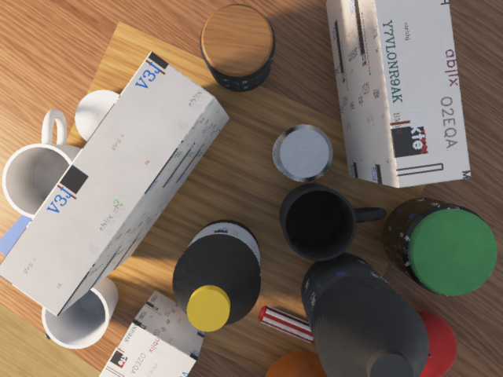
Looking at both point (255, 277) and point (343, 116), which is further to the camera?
point (343, 116)

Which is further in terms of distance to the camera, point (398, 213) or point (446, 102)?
point (398, 213)

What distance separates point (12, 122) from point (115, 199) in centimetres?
35.6

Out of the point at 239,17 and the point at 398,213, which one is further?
the point at 398,213

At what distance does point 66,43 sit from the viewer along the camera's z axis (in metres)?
0.818

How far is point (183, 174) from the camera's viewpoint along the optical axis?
742 mm

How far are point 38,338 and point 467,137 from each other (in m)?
1.117

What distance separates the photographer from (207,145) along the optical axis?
77.8cm

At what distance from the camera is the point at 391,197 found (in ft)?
2.701

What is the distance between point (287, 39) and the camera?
32.15 inches

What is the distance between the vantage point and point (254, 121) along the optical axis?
2.691ft

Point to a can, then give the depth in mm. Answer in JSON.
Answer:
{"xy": [302, 153], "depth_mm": 688}

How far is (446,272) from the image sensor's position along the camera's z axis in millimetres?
687

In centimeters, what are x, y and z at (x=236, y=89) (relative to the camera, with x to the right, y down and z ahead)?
(-1.5, -10.4, 78.6)

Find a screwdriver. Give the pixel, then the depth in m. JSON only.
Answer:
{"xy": [286, 323], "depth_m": 0.811}

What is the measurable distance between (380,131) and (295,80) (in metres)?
0.253

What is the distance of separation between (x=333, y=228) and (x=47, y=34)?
378 millimetres

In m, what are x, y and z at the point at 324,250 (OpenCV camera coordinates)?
(0.076, 0.064, 0.772)

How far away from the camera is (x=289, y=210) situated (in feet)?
2.692
